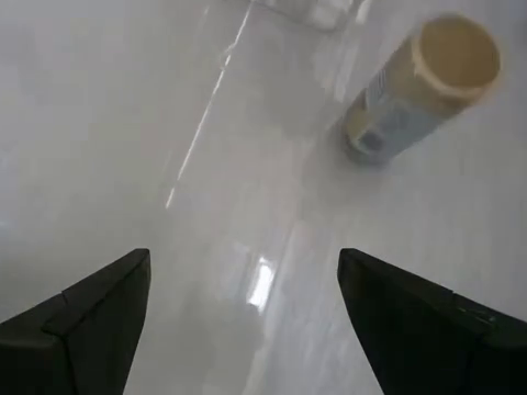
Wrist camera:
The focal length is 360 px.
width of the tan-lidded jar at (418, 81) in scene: 0.053 metres
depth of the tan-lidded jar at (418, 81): 0.210 metres
